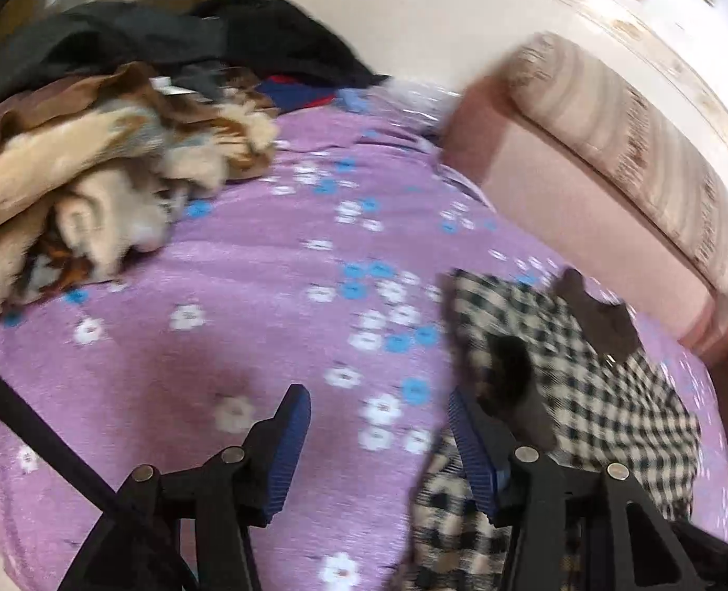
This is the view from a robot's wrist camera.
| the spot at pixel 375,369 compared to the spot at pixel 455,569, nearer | The spot at pixel 455,569. |
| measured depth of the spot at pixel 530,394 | 0.21 metres. |
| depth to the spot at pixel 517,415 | 0.20 metres. |
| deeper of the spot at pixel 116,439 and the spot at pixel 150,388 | The spot at pixel 150,388. |
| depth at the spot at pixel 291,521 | 0.15 metres. |
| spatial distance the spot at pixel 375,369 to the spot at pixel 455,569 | 0.15 metres. |
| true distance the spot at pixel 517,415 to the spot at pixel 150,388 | 0.25 metres. |
